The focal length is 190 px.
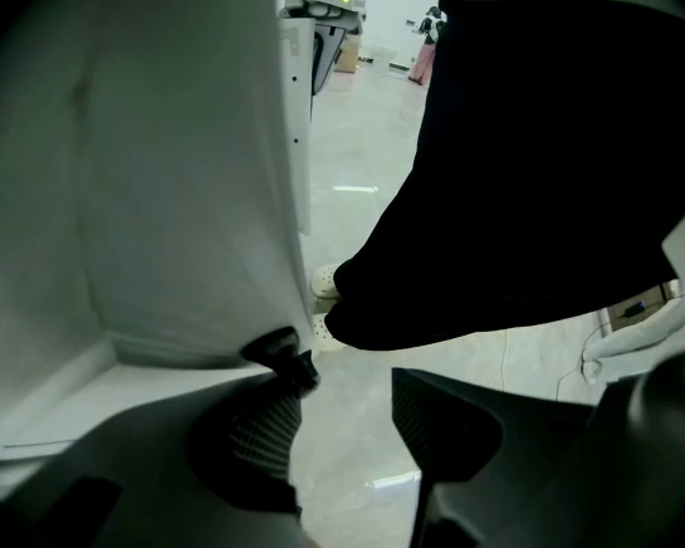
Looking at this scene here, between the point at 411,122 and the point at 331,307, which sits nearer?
the point at 331,307

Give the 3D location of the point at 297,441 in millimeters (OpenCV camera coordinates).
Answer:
(-154, 545, 488)

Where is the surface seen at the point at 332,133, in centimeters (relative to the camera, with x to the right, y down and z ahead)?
(-7.9, -97.0, 113.8)

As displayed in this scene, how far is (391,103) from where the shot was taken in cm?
152.5

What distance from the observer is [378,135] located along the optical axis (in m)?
1.20

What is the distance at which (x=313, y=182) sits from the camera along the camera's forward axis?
92.3cm

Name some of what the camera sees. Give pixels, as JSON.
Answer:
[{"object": "door", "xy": [165, 182]}]

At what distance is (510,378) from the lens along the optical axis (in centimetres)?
61.7

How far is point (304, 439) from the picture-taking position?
0.49 meters

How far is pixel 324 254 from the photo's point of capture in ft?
2.50

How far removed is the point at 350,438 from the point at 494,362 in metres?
0.68

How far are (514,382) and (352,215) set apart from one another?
111.5 centimetres

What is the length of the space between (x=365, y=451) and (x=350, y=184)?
3.841 ft

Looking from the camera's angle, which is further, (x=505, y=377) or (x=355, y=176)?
(x=355, y=176)

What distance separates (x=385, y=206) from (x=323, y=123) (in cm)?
89.4

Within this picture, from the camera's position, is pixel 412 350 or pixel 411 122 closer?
pixel 412 350

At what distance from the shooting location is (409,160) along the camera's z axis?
1112 mm

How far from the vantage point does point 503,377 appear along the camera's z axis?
2.028 ft
